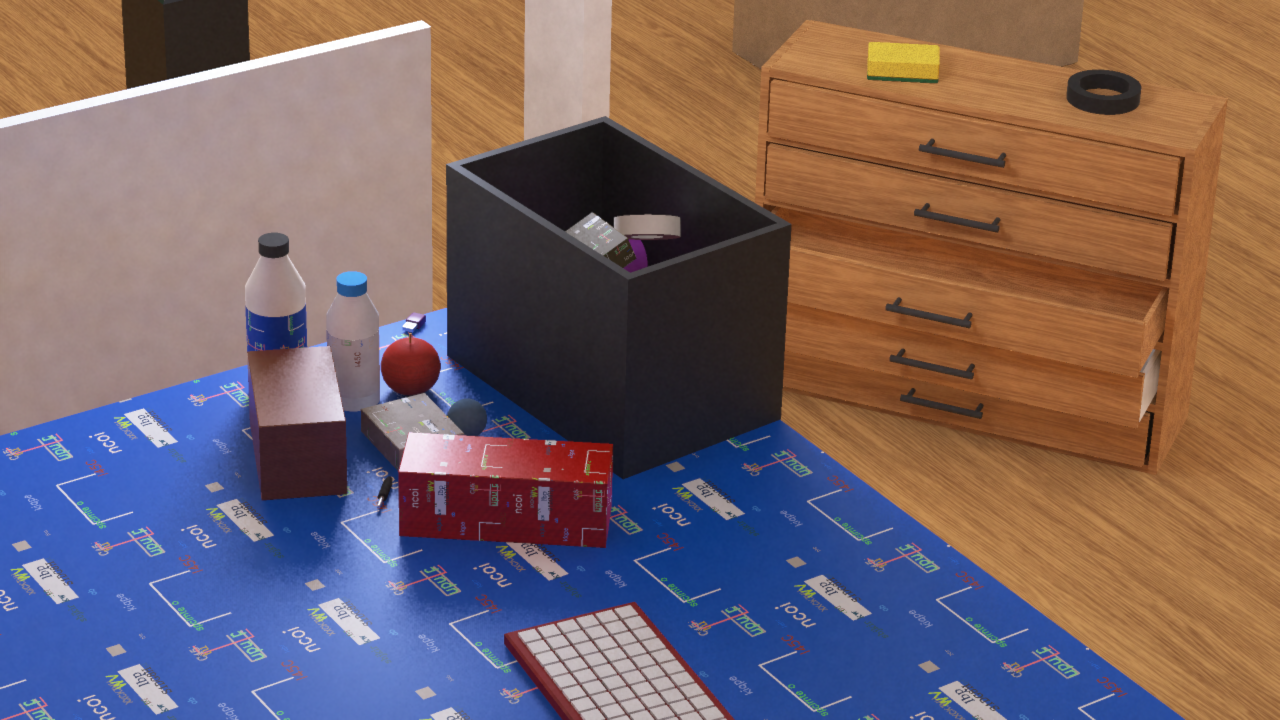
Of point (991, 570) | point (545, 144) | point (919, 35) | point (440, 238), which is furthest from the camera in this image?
point (919, 35)

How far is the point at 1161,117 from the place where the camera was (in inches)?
187.52

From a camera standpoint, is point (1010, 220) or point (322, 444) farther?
point (1010, 220)

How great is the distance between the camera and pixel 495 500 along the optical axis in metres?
3.013

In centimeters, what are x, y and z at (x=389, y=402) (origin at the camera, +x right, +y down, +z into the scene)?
(-24.8, 4.2, 320.4)

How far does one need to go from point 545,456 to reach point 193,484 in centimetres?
35.1

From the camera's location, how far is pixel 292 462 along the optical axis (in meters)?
3.074

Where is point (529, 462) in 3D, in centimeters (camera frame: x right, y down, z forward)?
(-10.3, 9.6, 302.5)

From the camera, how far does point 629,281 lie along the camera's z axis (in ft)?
9.953

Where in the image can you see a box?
(297, 423)

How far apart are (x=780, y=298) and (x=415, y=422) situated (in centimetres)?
37.8

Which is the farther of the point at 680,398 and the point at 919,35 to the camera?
the point at 919,35

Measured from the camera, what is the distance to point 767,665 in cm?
287.1

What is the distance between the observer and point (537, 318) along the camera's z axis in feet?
10.436

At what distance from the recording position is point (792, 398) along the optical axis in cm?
511.2

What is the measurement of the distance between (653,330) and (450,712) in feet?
1.549

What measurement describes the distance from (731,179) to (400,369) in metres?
2.606

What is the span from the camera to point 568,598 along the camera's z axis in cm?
295.6
